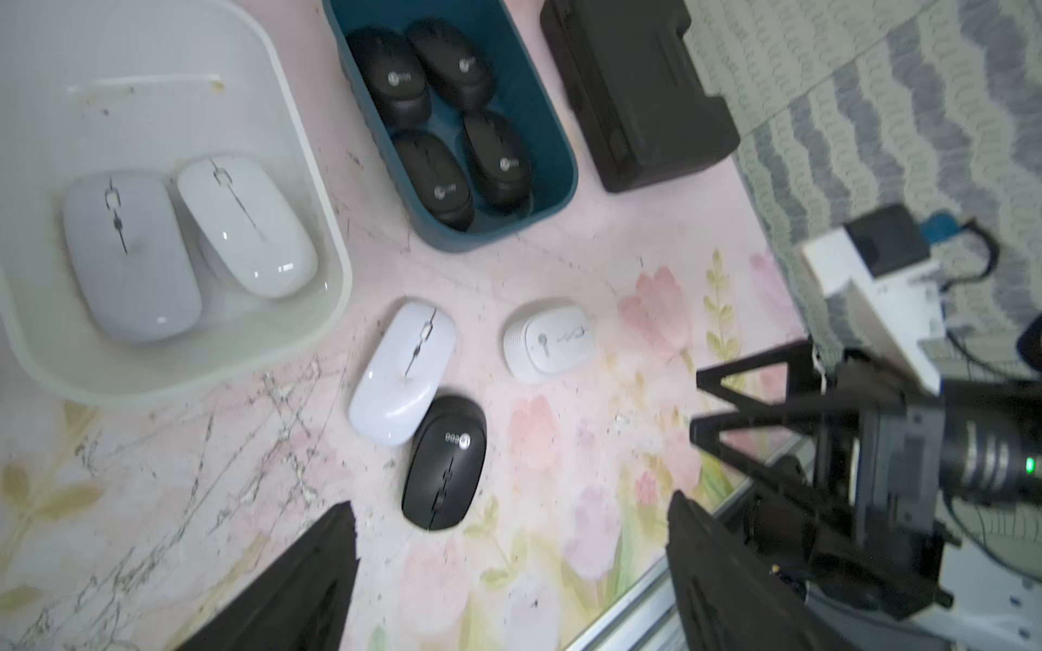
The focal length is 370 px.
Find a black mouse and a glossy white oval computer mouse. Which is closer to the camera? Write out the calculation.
Black mouse: at (450, 439), depth ≈ 28.7 cm
Glossy white oval computer mouse: at (125, 242), depth ≈ 23.6 cm
Comparison: 23.6 < 28.7
Closer: glossy white oval computer mouse
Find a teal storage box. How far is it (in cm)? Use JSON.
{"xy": [483, 21], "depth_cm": 36.9}
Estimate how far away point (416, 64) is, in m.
0.343
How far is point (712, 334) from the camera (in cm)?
46.1
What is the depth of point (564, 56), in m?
0.418
